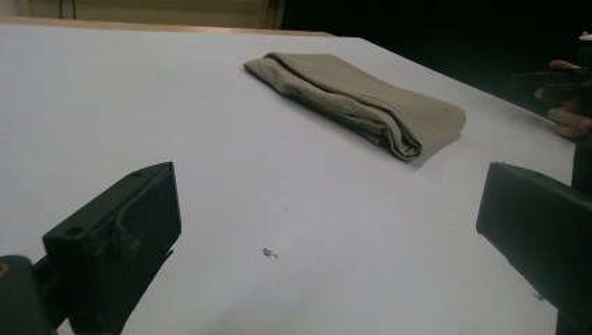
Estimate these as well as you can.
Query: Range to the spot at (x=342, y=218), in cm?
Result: 20.3 centimeters
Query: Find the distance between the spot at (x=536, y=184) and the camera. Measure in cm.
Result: 7.4 centimeters
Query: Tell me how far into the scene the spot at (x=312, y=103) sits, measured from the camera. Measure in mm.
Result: 326 millimeters
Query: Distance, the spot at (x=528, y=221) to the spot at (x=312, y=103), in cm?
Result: 26.7 centimeters
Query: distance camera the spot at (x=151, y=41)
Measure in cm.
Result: 38.0 centimeters
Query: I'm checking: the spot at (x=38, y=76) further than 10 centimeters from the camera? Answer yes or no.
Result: yes
